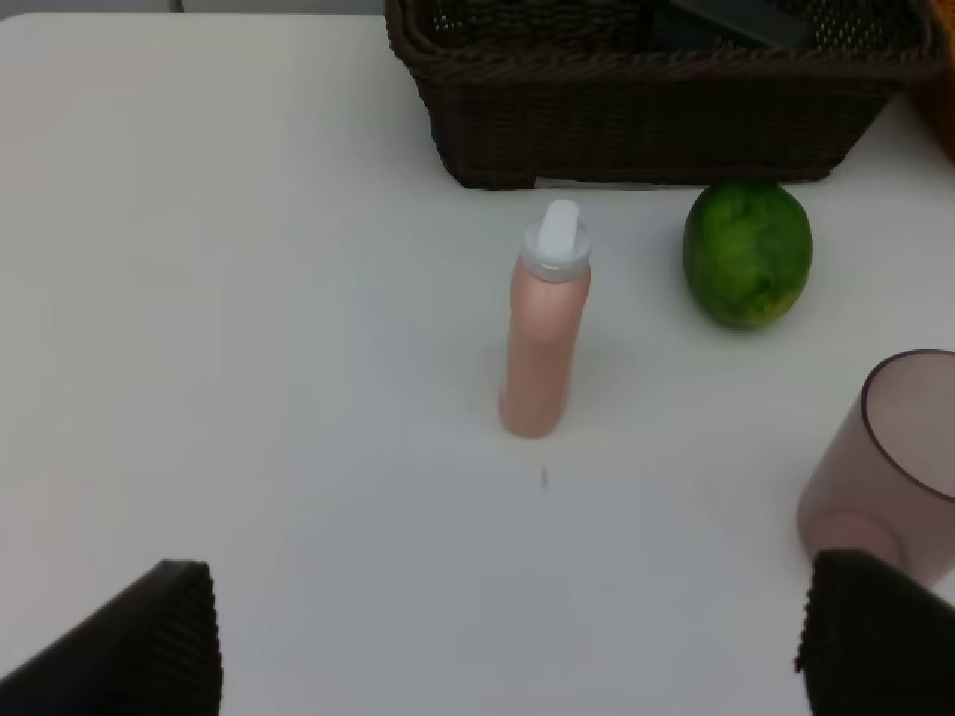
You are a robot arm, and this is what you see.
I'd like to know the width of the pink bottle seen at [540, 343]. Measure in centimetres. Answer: 2.9 cm, roughly.
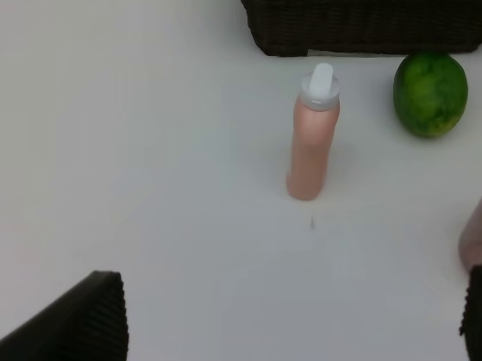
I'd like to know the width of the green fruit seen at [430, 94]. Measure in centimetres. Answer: 6.2 cm, roughly.
